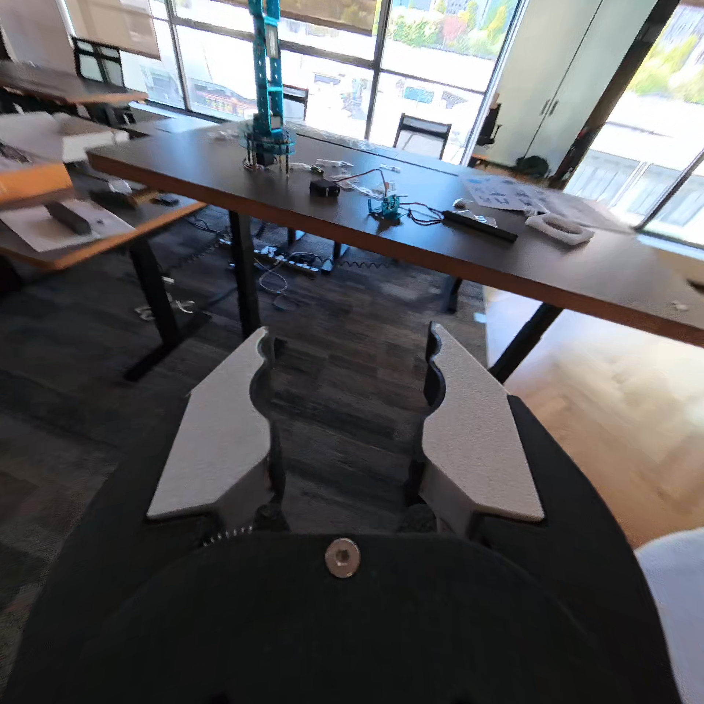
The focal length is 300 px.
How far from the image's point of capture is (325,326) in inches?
75.85

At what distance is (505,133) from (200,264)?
319.1 centimetres

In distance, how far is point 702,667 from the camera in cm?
18.4

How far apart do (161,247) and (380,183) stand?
2137 mm

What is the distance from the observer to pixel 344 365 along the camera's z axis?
1.72 metres

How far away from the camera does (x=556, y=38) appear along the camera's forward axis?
2.49m

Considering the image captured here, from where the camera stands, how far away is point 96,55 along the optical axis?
2488 mm

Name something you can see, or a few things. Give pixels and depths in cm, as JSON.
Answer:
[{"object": "tall teal kit tower", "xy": [268, 95], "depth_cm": 56.4}, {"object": "dark table", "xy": [533, 263], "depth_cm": 53.8}, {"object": "black block", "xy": [323, 187], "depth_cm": 59.5}, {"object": "power strip", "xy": [289, 263], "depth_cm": 229.0}]

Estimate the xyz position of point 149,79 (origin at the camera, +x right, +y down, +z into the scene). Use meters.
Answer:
(-2.629, -3.531, 3.826)

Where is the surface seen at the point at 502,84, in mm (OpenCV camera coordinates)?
(1428, -2540, 2808)

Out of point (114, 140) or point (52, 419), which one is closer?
point (52, 419)

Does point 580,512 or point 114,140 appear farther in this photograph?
point 114,140

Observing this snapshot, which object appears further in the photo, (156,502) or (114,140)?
(114,140)

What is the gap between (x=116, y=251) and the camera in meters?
2.08

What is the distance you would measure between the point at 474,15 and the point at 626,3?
1165 mm

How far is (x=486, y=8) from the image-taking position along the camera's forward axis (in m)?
2.69

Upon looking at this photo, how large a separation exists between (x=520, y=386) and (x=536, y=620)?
204.1cm

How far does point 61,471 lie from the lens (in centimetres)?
110.6
